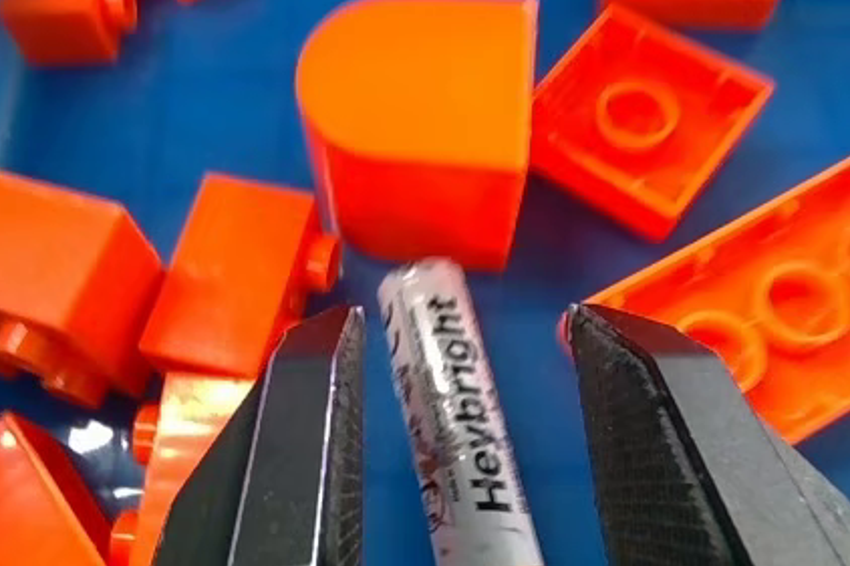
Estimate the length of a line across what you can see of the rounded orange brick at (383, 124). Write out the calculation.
True size ≈ 3.6 cm
Edge pixels: (302, 120), (531, 133)
Apparent size = √((531 - 302)² + (133 - 120)²) = 229 px
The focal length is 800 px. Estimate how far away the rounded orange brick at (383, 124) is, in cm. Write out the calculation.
Distance = focal length · true size / apparent size = 800 · 3.6 / 229 = 12.6 cm
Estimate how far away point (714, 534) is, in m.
0.061
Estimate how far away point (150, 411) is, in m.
0.129
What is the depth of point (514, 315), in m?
0.145
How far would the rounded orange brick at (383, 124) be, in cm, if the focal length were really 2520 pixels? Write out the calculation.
Distance = focal length · true size / apparent size = 2520 · 3.6 / 229 = 39.6 cm
